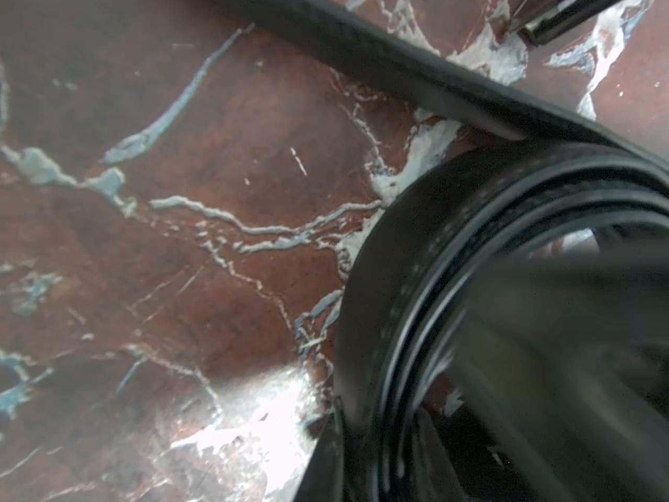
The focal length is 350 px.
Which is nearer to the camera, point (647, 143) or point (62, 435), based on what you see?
point (62, 435)

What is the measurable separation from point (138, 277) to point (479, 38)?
12.3 cm

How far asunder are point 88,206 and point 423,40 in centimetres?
10.3

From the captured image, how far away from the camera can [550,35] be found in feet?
0.342

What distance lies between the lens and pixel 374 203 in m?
0.112

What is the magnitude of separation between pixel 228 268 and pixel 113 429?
0.052 metres

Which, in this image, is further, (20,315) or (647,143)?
(647,143)

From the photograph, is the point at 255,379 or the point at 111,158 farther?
the point at 255,379

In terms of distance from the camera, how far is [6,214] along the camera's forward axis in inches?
3.67

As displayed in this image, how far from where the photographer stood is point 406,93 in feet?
0.336

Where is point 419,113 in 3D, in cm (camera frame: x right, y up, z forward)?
(2.8, 4.2, 10.9)

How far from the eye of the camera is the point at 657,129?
0.132 metres

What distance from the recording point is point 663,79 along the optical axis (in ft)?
0.418

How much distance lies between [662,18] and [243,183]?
17.3cm

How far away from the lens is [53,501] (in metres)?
0.111

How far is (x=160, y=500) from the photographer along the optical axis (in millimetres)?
118

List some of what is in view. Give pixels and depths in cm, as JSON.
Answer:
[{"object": "shiny buckle", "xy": [583, 2], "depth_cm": 8.8}]

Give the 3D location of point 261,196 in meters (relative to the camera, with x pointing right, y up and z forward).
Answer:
(-0.020, 0.015, 0.104)
